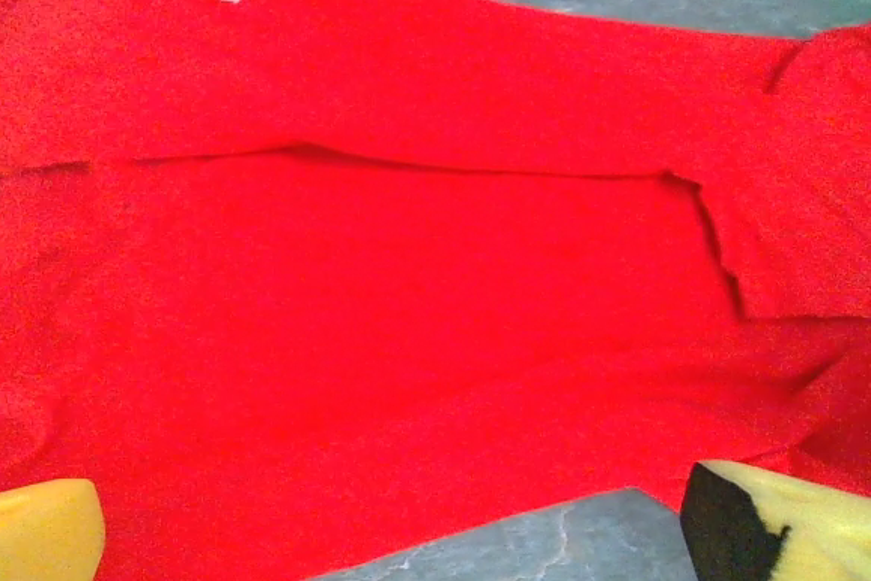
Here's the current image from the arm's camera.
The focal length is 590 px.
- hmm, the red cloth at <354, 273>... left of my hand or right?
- Left.
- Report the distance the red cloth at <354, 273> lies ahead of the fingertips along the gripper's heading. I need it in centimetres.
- 20.3 centimetres.
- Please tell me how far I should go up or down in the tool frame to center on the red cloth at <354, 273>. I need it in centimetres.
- 5.8 centimetres down.
